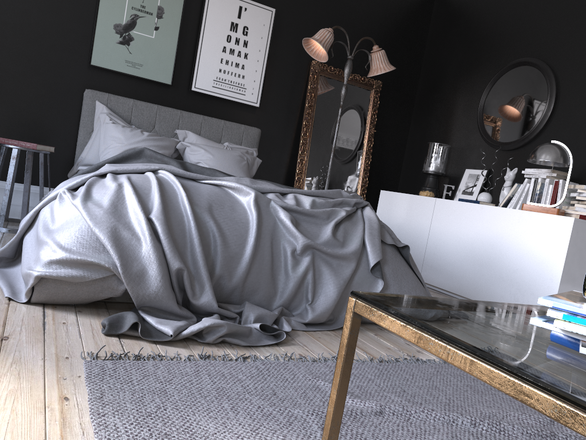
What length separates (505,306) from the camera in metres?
1.10

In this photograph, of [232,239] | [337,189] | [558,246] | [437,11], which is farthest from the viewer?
[437,11]

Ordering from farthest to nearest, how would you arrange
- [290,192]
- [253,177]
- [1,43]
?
[253,177]
[1,43]
[290,192]

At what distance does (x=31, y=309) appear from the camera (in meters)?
2.26

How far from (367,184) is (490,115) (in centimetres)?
159

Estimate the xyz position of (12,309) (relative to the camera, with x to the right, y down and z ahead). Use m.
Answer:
(-1.23, 0.34, 2.22)

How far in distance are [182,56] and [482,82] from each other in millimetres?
3210

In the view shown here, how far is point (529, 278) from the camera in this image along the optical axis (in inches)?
157

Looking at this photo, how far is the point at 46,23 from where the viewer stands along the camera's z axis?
181 inches

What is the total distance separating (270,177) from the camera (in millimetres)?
5787

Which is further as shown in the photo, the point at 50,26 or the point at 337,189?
the point at 50,26

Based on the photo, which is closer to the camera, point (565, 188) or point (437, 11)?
point (565, 188)

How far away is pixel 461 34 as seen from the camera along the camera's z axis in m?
5.91

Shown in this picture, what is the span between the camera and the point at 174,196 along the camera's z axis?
267cm

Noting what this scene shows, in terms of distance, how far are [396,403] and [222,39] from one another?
439cm

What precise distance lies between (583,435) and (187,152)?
15.0 ft

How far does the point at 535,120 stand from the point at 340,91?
216cm

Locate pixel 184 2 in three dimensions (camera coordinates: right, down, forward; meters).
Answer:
(-1.07, -2.26, 5.03)

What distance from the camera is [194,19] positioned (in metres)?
5.15

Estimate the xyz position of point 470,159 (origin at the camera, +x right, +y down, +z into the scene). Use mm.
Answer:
(1941, -773, 5561)

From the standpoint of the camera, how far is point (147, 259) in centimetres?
236

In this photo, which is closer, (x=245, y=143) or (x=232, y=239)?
(x=232, y=239)

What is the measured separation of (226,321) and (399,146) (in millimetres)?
4627
